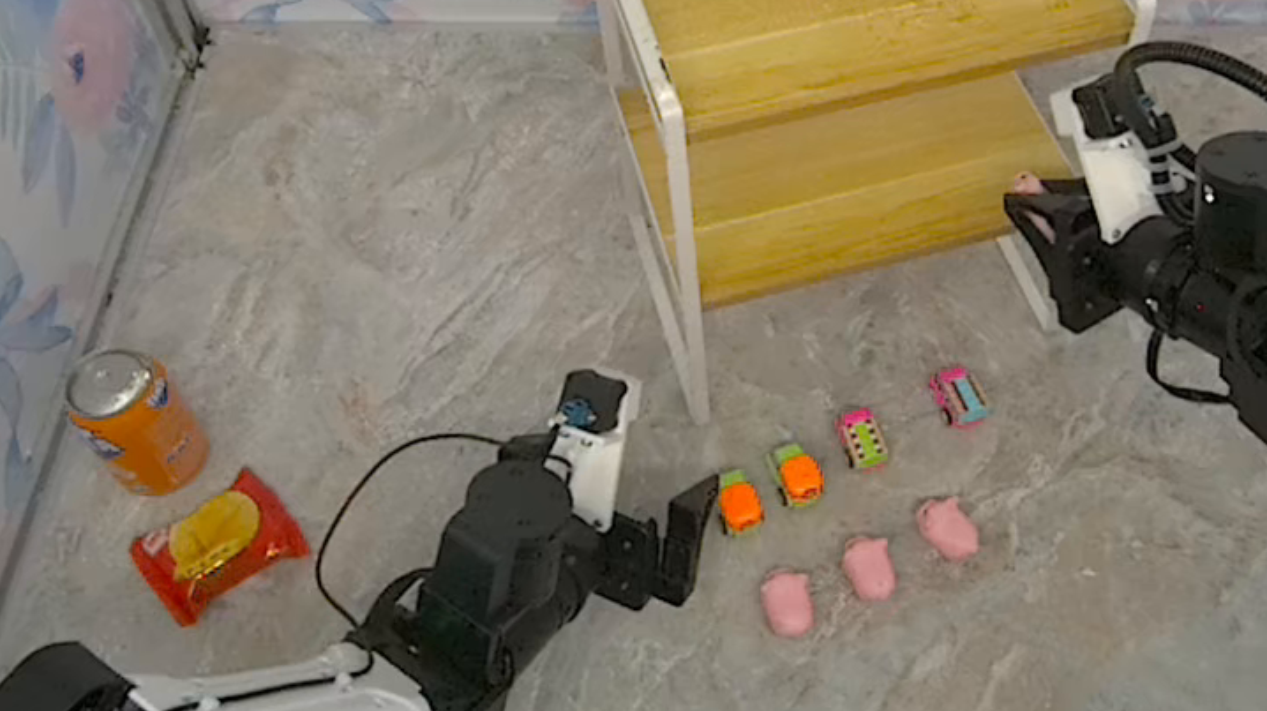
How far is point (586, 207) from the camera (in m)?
1.102
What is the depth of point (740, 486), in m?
0.915
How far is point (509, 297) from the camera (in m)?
1.048
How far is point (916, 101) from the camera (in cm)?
75.2
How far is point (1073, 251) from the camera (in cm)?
74.2
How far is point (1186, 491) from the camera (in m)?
0.944
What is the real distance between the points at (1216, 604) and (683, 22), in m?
0.536
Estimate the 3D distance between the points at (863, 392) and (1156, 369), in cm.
27.9
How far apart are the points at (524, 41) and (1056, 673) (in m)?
0.702
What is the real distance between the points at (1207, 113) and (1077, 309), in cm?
48.1
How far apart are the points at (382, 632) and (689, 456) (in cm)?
30.7
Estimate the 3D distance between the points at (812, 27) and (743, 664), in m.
0.424
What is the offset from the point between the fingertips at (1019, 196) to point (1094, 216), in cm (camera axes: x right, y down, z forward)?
2.1, 0.9, -10.3
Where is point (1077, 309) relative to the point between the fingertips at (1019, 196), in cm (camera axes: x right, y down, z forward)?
1.5, 6.4, -8.8
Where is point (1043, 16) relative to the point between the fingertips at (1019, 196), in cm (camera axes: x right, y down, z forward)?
-0.2, -10.7, -7.6
